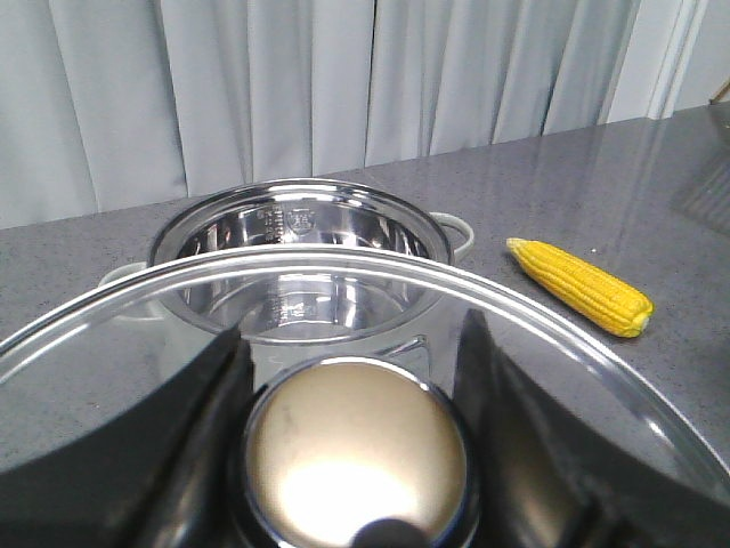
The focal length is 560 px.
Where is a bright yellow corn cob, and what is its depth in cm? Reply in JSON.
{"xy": [597, 293], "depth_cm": 56.2}
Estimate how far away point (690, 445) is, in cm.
16.0
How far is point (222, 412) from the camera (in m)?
0.10
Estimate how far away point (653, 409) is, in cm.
16.6
